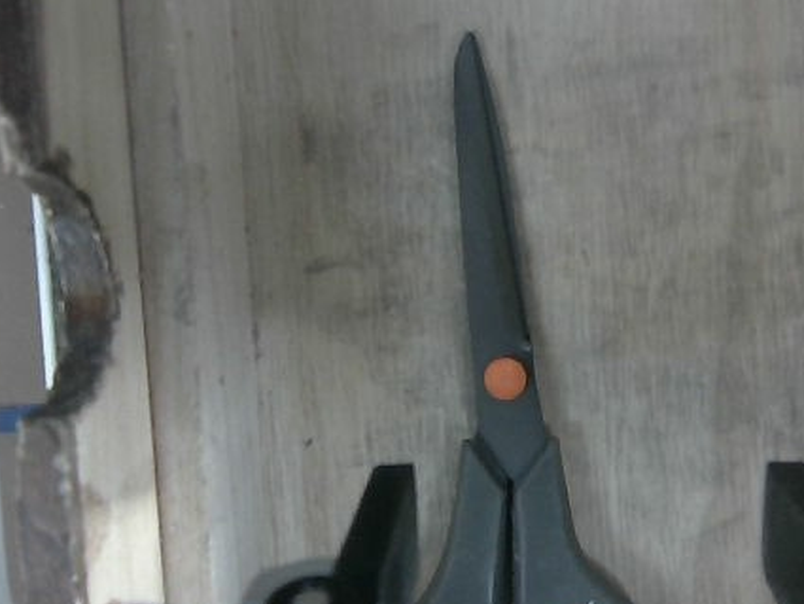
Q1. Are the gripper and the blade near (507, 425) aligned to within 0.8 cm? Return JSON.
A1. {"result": false}

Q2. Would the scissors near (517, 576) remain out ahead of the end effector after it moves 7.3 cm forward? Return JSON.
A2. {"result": false}

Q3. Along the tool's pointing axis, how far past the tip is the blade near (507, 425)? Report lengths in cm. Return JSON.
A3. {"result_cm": 4.7}

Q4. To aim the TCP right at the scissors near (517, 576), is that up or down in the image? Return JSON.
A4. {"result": "down"}

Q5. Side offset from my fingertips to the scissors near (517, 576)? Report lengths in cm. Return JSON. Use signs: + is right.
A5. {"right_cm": -1.5}

